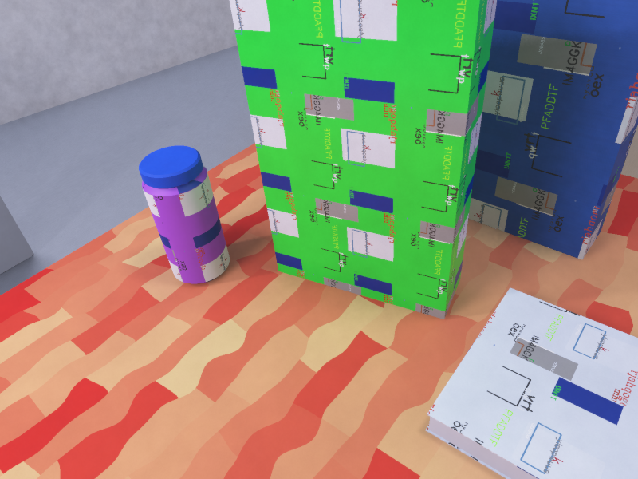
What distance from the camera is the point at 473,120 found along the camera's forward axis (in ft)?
1.199

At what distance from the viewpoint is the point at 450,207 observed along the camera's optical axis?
15.36 inches

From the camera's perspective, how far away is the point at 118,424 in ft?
1.351

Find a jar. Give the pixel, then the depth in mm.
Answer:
(185, 213), 473 mm

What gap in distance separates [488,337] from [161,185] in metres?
0.317

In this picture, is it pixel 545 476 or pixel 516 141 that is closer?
pixel 545 476

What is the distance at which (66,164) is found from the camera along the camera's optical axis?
7.105ft

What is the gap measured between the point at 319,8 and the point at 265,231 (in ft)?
0.996

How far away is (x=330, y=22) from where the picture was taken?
1.128ft

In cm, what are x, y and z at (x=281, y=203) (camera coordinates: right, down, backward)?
(-3.6, -3.4, -47.5)

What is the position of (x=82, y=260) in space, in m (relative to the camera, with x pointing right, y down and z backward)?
(-0.277, 0.025, -0.584)

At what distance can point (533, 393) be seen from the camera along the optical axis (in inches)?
14.82

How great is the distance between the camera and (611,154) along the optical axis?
0.441m

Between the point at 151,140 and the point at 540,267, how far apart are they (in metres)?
2.087

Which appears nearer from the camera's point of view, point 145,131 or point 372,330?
point 372,330

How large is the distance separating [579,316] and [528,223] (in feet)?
0.438

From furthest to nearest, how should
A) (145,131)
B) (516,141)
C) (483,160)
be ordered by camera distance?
(145,131) > (483,160) > (516,141)

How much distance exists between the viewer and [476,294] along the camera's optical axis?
490mm
